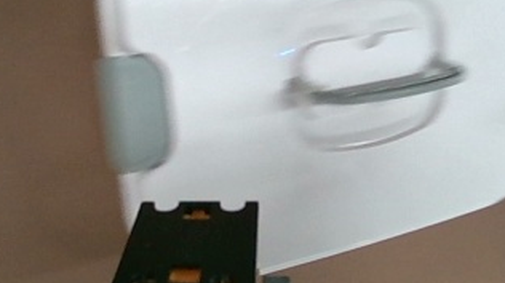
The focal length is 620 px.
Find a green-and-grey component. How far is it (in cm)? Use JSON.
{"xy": [131, 87], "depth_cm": 33.4}
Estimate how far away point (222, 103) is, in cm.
36.0
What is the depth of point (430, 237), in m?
0.64
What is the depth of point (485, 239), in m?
0.68
